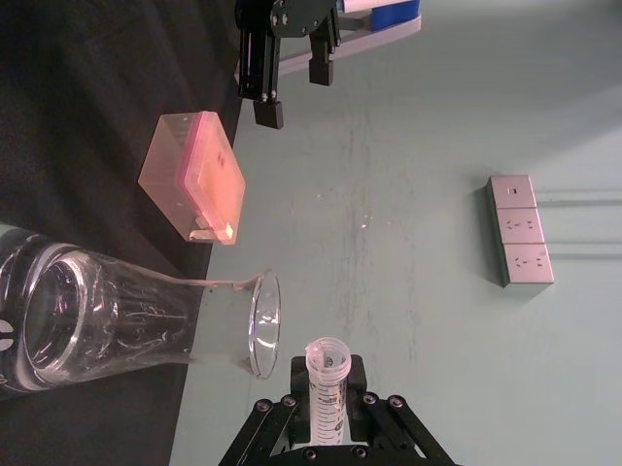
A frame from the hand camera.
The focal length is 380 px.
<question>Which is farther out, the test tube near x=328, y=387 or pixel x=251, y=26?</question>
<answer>pixel x=251, y=26</answer>
